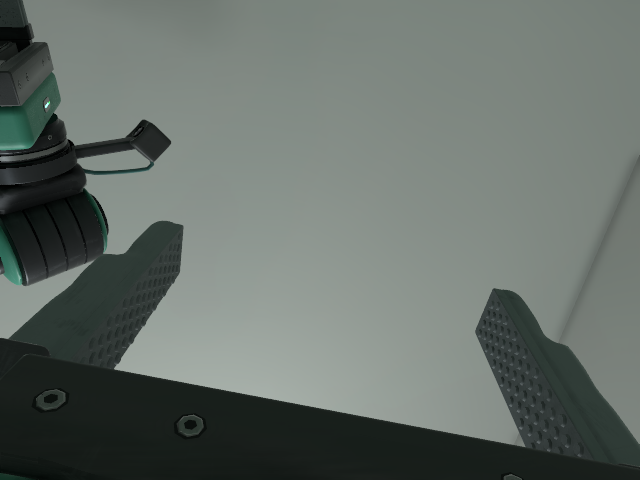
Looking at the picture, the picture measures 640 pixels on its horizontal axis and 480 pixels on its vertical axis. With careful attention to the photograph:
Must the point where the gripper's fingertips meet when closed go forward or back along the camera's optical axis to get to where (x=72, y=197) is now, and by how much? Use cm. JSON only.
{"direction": "forward", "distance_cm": 19.2}

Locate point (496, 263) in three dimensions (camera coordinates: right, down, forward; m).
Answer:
(0.275, 0.037, 0.707)

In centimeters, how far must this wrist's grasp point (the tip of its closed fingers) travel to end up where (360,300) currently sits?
62.3

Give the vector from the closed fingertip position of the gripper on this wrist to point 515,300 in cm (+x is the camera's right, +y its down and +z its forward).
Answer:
(6.1, 0.6, -1.0)

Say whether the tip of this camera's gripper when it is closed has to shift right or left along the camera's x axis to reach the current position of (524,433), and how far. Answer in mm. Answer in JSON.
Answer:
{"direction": "right", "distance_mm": 51}

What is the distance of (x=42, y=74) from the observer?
1.067 feet

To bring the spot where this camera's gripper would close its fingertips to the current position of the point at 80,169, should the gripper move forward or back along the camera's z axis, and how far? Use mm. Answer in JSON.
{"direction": "forward", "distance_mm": 188}

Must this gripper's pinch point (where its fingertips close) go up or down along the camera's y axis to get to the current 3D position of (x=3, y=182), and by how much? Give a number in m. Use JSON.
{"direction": "up", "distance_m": 0.054}

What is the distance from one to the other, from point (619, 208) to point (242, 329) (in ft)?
2.09

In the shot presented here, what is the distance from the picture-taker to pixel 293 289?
784 millimetres

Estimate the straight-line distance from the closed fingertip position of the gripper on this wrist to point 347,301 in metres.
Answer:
0.63

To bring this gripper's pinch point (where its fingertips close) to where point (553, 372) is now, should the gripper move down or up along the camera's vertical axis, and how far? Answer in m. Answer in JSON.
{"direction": "down", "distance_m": 0.021}

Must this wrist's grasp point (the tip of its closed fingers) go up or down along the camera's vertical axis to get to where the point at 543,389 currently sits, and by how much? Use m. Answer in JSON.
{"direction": "down", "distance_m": 0.025}

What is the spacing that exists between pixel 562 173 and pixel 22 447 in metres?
0.69

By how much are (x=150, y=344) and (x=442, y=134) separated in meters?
0.68

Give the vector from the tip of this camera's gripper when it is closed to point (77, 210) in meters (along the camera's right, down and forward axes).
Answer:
(-0.194, -0.037, 0.189)

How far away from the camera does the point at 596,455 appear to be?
0.319 ft

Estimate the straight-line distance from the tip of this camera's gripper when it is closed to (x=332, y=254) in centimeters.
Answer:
57.3

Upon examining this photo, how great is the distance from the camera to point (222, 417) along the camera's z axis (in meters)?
0.07

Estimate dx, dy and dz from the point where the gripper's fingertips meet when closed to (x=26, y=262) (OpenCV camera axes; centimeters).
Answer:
(-22.0, 0.2, 16.7)
